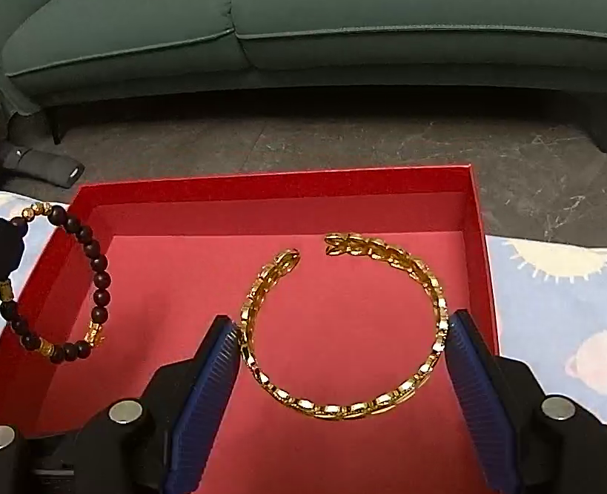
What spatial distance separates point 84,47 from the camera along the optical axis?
0.806 m

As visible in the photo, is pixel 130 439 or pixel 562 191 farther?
pixel 562 191

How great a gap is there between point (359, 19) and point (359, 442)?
615mm

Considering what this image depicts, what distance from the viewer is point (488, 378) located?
0.087m

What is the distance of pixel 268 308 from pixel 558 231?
2.016 ft

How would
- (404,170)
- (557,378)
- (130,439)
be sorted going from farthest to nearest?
1. (404,170)
2. (557,378)
3. (130,439)

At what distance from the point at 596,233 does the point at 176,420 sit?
763 millimetres

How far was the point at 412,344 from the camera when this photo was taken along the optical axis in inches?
8.32

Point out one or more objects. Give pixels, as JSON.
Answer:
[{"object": "gold chain bangle", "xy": [345, 411]}]

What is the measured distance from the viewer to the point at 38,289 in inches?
8.89

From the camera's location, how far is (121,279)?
0.276 meters

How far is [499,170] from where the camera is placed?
0.781 metres

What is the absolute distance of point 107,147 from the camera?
1.122 meters

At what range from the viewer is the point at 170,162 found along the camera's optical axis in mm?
1011

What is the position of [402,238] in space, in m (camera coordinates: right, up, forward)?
(0.055, 0.004, 0.250)

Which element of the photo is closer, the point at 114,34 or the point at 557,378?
the point at 557,378

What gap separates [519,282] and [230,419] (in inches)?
6.28

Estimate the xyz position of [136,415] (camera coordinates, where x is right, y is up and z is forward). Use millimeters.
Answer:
(-32, -32, 78)
